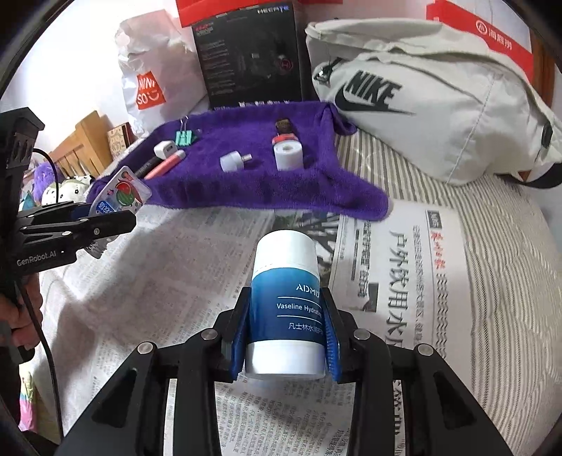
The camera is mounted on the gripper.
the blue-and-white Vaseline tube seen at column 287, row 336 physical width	33 mm.
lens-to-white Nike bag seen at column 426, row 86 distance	155 mm.
